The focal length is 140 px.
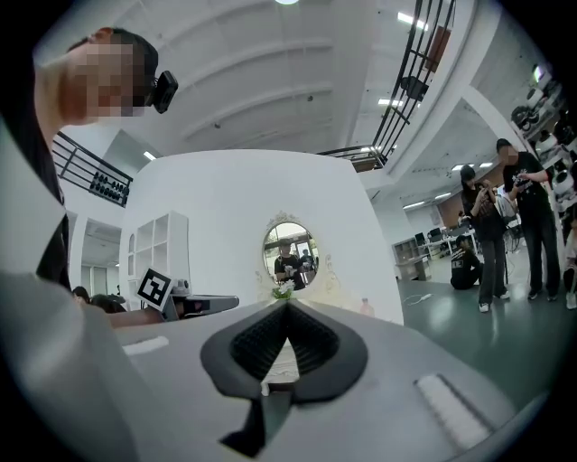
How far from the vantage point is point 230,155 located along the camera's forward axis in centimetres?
148.0

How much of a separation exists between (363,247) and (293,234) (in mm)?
596

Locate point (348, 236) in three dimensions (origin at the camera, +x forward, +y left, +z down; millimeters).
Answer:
(1083, -496, 45)

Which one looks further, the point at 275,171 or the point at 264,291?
the point at 275,171

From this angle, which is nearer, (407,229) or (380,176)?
(380,176)

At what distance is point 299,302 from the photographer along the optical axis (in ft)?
0.331

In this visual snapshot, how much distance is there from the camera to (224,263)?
1.136 m

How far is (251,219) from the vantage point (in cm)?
121.3

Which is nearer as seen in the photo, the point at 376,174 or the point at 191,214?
the point at 191,214

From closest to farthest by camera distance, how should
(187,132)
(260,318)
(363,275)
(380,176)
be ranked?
(260,318)
(363,275)
(380,176)
(187,132)

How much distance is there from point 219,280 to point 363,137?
6.282 meters

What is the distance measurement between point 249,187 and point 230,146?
456.4cm

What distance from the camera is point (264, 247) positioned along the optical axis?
45.04 inches

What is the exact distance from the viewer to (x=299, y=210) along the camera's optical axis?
46.68 inches

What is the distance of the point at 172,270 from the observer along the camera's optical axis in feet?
3.232

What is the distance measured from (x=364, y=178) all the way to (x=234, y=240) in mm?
3077

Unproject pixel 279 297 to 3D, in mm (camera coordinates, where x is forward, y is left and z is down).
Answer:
(925, 65, 475)

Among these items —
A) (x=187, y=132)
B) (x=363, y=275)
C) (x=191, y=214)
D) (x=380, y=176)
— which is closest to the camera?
(x=363, y=275)

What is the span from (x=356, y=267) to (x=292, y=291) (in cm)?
54.5

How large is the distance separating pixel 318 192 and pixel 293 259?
641 millimetres

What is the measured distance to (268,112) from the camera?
362.0 cm

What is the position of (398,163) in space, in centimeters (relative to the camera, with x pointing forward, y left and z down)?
(233.0, -240.8, -148.4)

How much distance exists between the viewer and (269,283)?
105.0 centimetres
